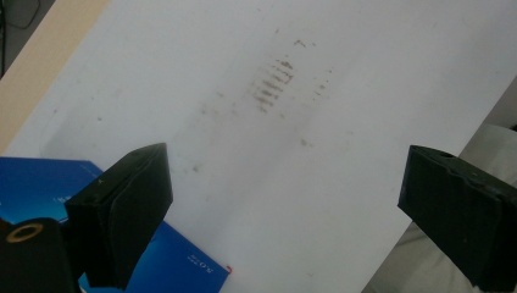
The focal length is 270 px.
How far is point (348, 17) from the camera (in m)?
0.339
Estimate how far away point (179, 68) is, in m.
0.357
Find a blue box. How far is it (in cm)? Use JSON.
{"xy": [38, 183], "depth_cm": 24.8}
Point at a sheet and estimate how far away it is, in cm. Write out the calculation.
Location: (342, 92)
Opposite edges: (9, 146), (465, 146)
Size in the image = 465 - 9 = 456 px
Real size: about 61.1 cm
Depth = focal length * real size / size in the image = 270 * 61.1 / 456 = 36.2 cm
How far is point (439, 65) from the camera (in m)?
0.326
